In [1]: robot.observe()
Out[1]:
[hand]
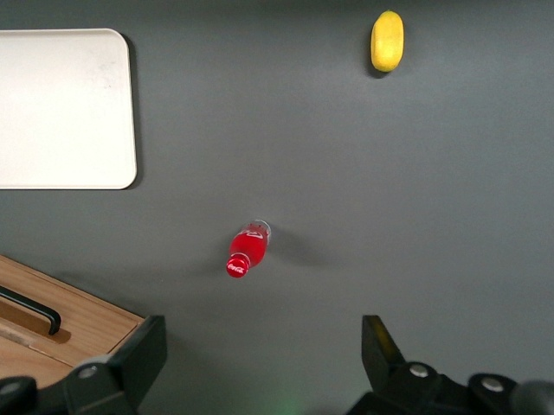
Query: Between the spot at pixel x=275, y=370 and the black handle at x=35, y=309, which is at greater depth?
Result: The spot at pixel x=275, y=370.
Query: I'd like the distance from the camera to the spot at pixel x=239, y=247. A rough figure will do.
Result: 0.46 m.
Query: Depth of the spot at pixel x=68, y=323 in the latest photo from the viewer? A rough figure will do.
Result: 0.55 m.
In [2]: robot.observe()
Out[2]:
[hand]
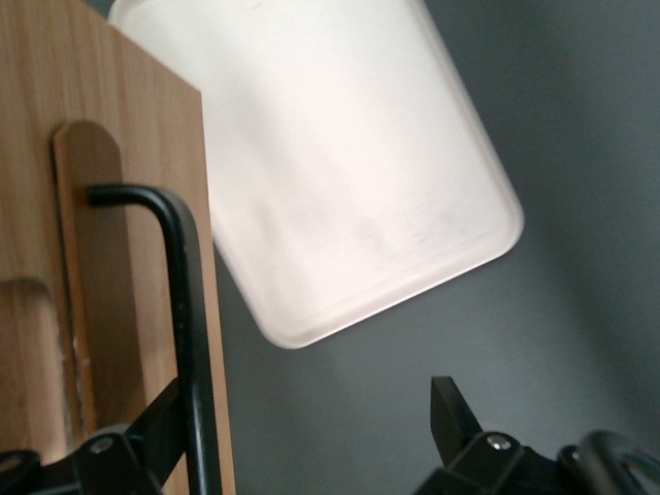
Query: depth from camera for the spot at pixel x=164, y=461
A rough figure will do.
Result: 0.11 m.
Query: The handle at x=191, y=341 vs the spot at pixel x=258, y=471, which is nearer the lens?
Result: The handle at x=191, y=341.
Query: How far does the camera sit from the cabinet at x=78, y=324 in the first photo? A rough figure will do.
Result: 0.55 m.
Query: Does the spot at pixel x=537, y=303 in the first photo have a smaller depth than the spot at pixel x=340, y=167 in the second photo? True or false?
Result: False.
